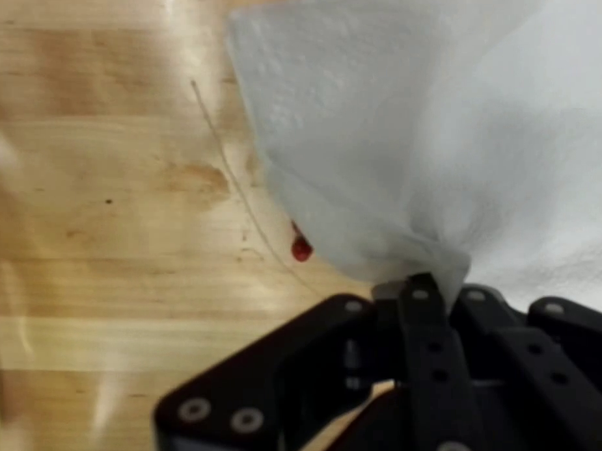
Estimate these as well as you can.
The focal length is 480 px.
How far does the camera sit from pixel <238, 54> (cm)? Depth: 14.8cm.
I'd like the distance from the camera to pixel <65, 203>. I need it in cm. Somewhere near 17.7cm.
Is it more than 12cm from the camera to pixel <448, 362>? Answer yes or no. No
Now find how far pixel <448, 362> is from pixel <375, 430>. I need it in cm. The distance is about 2.0cm.
